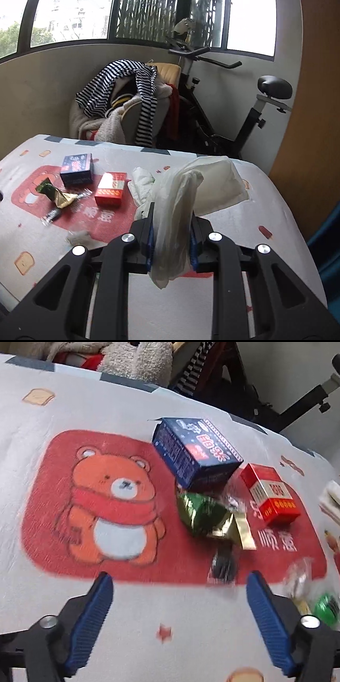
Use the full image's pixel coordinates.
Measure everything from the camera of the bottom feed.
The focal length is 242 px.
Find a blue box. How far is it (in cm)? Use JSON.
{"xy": [196, 451], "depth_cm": 25.4}
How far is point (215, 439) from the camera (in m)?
0.287
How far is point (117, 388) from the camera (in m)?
0.353
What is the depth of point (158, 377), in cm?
49.0
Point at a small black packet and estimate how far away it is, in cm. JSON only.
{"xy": [223, 566], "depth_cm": 22.9}
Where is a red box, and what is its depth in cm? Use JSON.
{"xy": [272, 498], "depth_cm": 29.5}
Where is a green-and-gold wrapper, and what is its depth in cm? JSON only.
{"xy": [211, 519], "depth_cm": 21.1}
